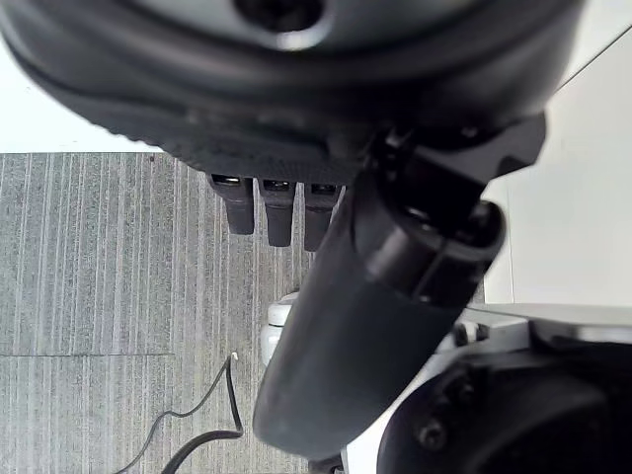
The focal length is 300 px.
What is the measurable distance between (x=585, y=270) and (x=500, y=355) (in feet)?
1.328

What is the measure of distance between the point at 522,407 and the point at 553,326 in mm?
27

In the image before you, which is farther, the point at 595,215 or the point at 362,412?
the point at 595,215

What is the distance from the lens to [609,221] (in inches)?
13.44

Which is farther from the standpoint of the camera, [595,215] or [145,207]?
[145,207]

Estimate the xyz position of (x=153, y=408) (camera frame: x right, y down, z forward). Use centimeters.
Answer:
(-36.0, 32.6, 61.0)

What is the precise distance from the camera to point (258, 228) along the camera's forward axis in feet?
2.117

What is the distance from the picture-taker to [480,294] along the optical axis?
25.25 inches

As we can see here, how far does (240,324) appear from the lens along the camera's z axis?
627mm

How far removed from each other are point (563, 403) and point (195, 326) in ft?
2.184

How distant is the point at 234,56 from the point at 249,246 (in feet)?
2.030

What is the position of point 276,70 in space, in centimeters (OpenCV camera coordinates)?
(-0.8, -2.7, 4.6)

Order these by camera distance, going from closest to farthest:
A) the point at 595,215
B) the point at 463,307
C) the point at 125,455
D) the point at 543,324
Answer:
1. the point at 463,307
2. the point at 543,324
3. the point at 595,215
4. the point at 125,455

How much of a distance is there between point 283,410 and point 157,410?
0.693 m

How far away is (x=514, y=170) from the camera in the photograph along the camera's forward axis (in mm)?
63

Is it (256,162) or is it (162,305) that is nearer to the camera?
(256,162)

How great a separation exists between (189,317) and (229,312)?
84 millimetres

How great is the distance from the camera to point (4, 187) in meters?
0.640

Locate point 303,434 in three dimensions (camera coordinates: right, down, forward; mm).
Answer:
(-7, 50, 81)

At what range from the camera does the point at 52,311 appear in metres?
0.619

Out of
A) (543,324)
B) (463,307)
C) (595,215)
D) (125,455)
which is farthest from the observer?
(125,455)

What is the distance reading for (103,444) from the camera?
60.0 centimetres

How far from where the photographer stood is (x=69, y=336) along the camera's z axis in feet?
2.020
